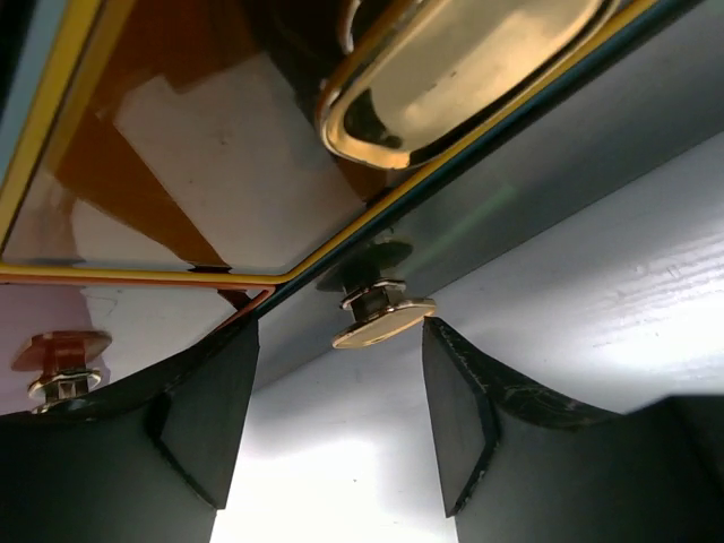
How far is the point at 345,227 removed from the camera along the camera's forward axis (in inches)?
4.47

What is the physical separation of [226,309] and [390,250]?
54 millimetres

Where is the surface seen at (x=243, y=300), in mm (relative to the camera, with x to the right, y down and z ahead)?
(-33, 7, 135)

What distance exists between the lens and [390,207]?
110mm

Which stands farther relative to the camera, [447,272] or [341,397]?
[341,397]

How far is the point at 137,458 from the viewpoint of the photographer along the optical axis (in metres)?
0.070

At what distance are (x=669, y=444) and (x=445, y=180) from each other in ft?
0.252

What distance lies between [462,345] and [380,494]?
0.433 feet

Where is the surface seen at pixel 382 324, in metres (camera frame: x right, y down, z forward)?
(0.010, 0.016, 0.146)

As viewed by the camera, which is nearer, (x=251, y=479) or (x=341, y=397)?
(x=341, y=397)

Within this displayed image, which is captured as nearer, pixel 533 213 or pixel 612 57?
pixel 612 57

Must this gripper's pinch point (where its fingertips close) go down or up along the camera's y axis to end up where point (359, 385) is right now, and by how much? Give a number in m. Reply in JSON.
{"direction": "down", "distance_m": 0.038}

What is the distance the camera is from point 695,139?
0.418ft

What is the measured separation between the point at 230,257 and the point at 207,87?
2.09 inches

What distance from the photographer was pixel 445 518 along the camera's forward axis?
186 mm

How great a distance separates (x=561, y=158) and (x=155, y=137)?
95 mm

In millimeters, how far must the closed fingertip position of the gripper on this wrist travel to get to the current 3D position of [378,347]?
72

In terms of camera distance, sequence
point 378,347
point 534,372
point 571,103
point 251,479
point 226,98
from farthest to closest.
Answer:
point 251,479 → point 378,347 → point 534,372 → point 571,103 → point 226,98

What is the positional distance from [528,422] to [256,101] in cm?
6.1

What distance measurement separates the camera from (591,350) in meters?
0.152

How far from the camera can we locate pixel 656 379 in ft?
0.456

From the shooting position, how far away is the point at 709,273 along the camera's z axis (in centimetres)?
13.2

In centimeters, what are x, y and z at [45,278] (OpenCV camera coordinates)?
(-6.5, 0.1, 9.3)

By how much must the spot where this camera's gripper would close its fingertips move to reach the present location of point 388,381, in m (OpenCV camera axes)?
(0.022, 0.034, 0.062)

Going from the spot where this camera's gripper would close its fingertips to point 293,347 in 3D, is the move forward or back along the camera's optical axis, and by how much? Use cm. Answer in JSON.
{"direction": "forward", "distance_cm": 5.3}

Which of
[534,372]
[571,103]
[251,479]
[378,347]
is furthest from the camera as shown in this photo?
[251,479]

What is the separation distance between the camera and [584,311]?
15.5cm
